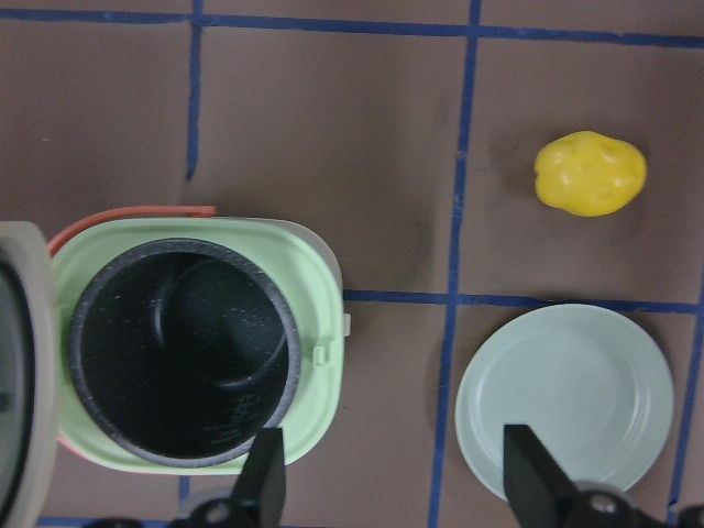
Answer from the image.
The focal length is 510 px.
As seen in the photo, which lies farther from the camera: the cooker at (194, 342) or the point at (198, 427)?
the cooker at (194, 342)
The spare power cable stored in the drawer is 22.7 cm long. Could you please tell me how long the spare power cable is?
22.7 cm
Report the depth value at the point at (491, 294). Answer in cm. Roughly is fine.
47 cm
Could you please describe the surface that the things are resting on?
They are resting on a brown surface marked with a grid of blue lines.
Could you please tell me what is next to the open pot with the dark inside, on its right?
A round white plate is to the right of the open pot.
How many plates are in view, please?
One plate
